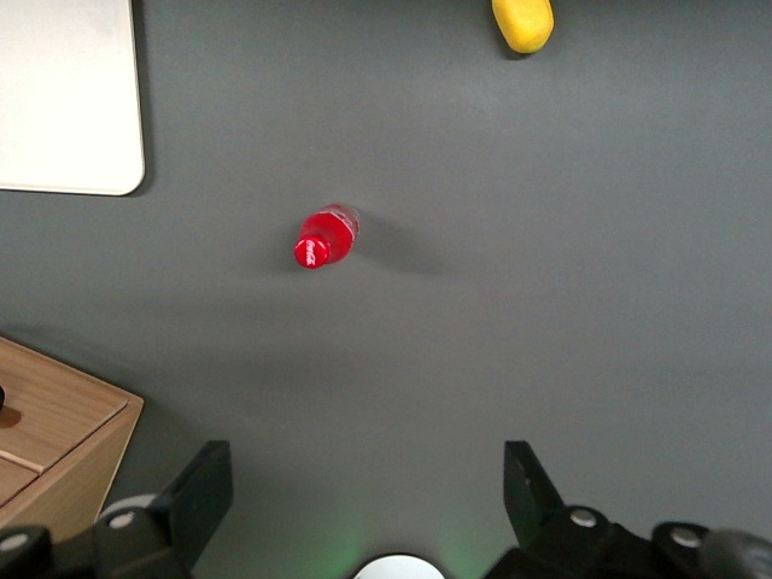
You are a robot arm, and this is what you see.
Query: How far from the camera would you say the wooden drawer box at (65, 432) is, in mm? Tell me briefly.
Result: It's 505 mm away.
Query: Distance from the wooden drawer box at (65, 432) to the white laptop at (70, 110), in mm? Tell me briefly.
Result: Approximately 364 mm.
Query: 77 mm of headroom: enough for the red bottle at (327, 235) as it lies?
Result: no
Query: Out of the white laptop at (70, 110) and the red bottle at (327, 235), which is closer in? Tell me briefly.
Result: The red bottle is nearer.
